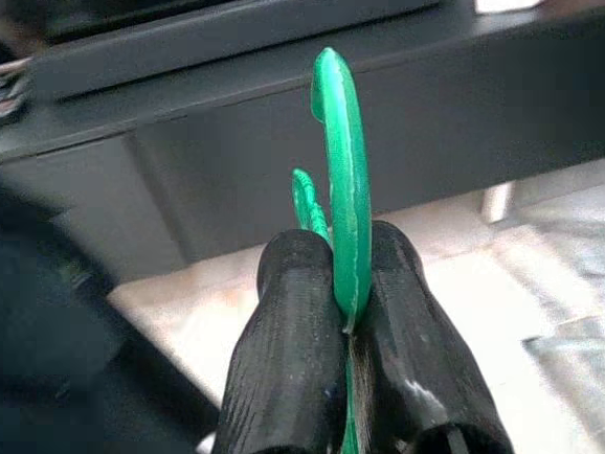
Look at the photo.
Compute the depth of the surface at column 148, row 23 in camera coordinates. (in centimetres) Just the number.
79.2
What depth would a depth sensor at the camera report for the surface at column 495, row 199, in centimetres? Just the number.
105.6
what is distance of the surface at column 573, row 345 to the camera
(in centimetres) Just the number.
84.2
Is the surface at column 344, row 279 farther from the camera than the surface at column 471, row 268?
no
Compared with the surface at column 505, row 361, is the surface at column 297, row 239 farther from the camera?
no
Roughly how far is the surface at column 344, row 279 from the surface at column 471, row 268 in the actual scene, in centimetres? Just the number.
104.4
